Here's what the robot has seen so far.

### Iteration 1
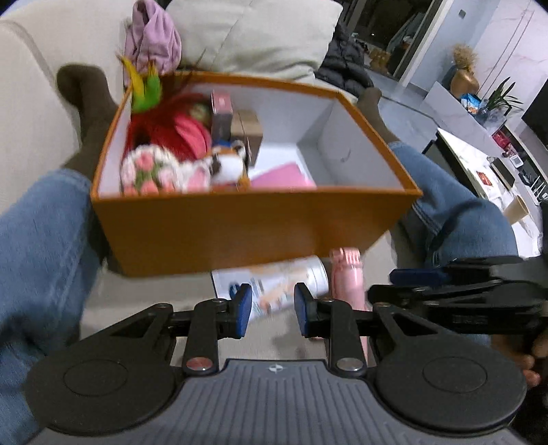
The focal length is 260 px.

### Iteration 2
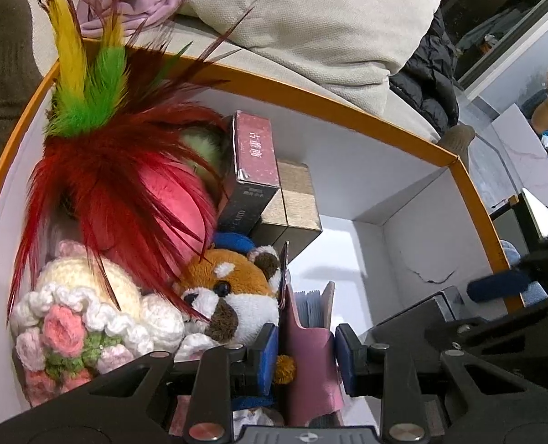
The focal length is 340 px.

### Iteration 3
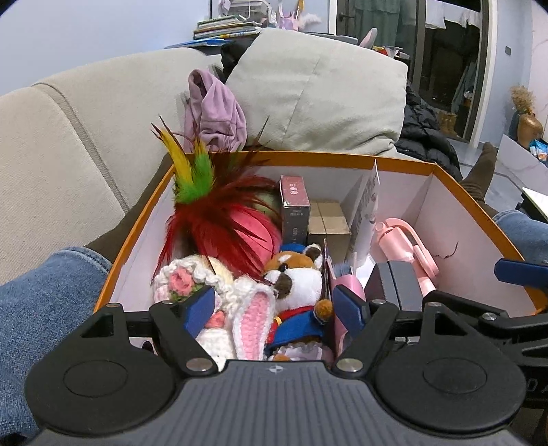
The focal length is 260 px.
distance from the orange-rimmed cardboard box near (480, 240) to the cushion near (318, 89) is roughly 43.5 cm
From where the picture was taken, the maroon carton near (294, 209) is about 22.1 cm away.
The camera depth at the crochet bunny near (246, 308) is 15.7 cm.
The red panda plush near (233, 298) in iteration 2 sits 15.7 cm from the camera.
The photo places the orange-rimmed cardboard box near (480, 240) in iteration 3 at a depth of 18.6 cm.
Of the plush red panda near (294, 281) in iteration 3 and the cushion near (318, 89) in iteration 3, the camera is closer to the plush red panda.
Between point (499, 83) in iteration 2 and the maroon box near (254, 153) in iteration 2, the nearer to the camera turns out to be the maroon box near (254, 153) in iteration 2.
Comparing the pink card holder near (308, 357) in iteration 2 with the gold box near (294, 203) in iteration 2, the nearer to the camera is the pink card holder.
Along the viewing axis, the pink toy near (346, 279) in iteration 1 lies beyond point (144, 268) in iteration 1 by 3.6 cm.
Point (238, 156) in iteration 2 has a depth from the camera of 17.6 cm.
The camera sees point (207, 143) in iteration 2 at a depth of 18.7 cm.
